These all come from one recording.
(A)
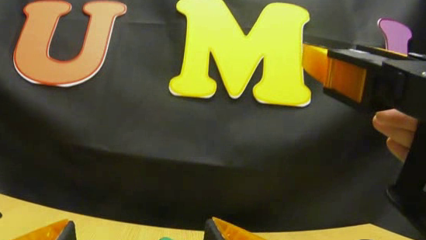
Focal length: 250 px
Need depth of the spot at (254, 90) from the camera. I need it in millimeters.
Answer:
520 mm.
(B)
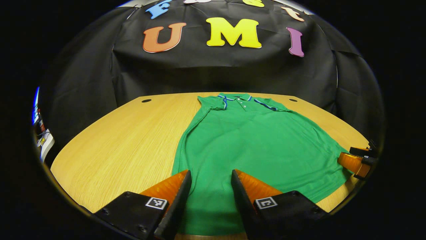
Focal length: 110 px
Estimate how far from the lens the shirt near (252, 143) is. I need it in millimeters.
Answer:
Its depth is about 192 mm.
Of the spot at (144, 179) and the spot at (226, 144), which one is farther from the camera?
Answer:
Farther: the spot at (226, 144)
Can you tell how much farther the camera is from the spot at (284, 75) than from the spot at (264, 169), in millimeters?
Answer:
The gap is 389 mm.
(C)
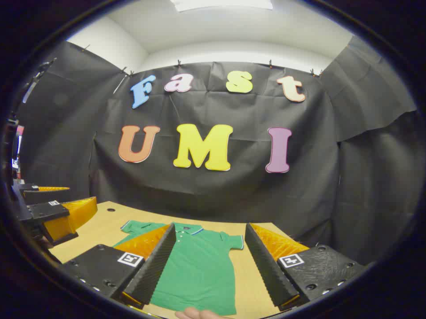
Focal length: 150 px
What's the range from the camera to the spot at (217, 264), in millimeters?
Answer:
The depth is 356 mm.
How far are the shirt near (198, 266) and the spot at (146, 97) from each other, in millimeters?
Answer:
Best guess: 1272 mm.
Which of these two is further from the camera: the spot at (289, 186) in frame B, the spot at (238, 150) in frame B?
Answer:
The spot at (238, 150) in frame B sits farther back.
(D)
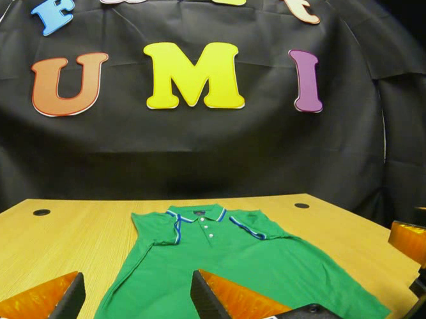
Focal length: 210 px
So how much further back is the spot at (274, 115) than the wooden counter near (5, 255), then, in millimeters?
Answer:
The spot at (274, 115) is 512 mm farther back.
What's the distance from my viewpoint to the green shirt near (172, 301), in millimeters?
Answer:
It's roughly 204 mm from the lens.
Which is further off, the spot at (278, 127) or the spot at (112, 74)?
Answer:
The spot at (278, 127), by depth.
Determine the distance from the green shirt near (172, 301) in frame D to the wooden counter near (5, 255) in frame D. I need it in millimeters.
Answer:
Approximately 306 mm.
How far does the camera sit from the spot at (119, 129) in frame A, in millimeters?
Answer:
The spot at (119, 129) in frame A sits about 464 mm away.
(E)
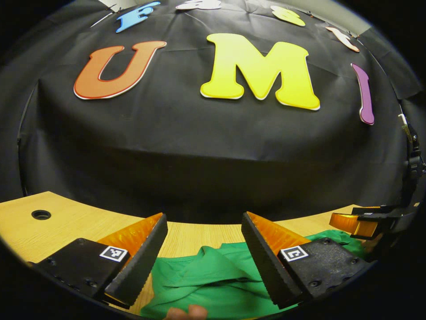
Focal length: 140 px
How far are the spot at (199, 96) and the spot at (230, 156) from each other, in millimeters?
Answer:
About 177 mm apart.
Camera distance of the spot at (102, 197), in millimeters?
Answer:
That's 305 mm.
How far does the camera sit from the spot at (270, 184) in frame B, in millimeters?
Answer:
It's 111 mm away.
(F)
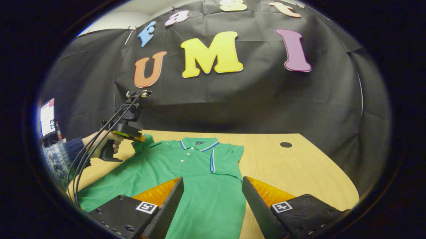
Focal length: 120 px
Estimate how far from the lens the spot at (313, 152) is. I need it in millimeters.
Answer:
It's roughly 315 mm from the lens.
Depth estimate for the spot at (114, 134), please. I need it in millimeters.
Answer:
The camera is 247 mm from the spot at (114, 134).
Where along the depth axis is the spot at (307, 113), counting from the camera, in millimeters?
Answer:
It's roughly 466 mm from the lens.
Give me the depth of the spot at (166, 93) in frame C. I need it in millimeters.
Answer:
Close to 959 mm.
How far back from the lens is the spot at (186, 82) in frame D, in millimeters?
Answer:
It's 604 mm away.
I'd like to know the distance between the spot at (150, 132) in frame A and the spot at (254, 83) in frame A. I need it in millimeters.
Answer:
Best guess: 247 mm.
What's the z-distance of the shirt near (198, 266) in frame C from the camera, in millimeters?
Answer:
The depth is 342 mm.
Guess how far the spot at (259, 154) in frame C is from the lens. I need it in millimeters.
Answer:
About 801 mm from the camera.
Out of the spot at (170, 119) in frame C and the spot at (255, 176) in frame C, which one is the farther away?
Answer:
The more distant is the spot at (170, 119) in frame C.
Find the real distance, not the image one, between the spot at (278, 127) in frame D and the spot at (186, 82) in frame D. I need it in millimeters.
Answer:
Roughly 352 mm in a straight line.
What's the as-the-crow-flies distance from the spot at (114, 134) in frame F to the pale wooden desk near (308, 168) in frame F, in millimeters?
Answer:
It comes to 589 mm.
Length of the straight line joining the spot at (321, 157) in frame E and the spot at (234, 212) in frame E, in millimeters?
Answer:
It's about 303 mm.
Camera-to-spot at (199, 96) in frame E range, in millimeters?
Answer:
About 304 mm from the camera.
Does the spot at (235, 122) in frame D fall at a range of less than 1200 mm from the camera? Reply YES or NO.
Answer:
YES
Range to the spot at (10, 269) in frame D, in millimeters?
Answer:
It's roughly 154 mm from the lens.
